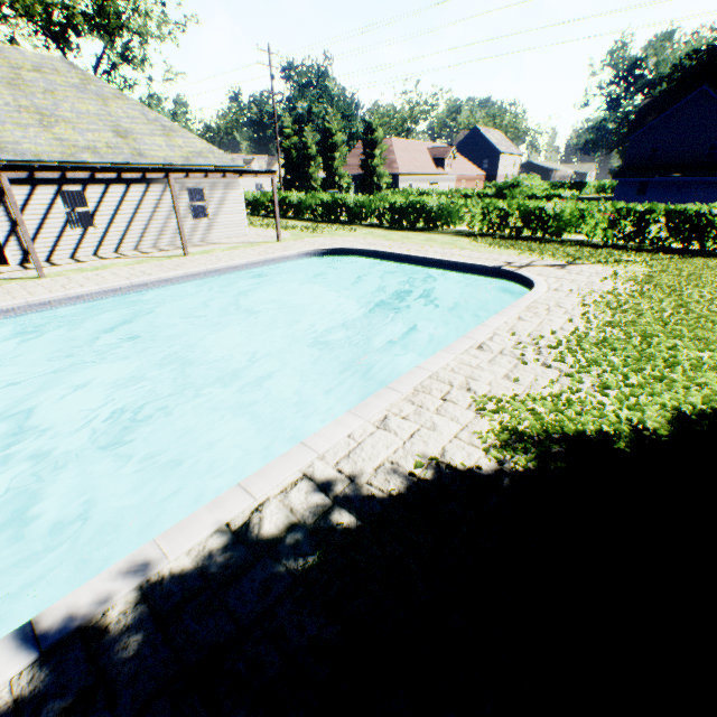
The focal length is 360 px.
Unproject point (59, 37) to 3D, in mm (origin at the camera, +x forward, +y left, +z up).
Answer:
(32125, 26754, 28762)

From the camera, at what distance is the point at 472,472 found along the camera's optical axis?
12.5 feet

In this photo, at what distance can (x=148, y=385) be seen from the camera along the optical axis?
10.3 meters

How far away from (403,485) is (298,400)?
21.4ft

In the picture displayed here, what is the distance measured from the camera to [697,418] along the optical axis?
4.60 m

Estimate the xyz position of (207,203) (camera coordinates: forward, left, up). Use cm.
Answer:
(1795, 755, 777)

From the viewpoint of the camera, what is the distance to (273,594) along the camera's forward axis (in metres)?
2.70

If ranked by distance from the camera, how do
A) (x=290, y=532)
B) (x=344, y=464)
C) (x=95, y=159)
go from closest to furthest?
(x=290, y=532) → (x=344, y=464) → (x=95, y=159)

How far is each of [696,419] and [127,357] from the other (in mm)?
13740

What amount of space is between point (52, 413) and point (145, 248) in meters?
10.1

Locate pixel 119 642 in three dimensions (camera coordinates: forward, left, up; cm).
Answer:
(243, 162, -192)

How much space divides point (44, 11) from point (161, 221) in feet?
101

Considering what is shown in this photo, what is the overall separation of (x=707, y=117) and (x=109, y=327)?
56000mm

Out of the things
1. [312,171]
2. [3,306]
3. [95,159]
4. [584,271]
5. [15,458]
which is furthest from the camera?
[312,171]

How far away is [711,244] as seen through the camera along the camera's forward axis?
559 inches

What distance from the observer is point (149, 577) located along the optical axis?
2816 mm

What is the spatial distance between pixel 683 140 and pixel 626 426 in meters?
52.4

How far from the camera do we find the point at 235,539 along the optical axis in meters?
3.12

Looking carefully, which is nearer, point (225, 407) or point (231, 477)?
point (231, 477)

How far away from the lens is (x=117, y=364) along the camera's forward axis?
1142 cm

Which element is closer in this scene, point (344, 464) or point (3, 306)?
point (344, 464)

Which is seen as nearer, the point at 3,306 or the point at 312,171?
the point at 3,306

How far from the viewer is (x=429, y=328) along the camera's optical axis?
50.4 feet
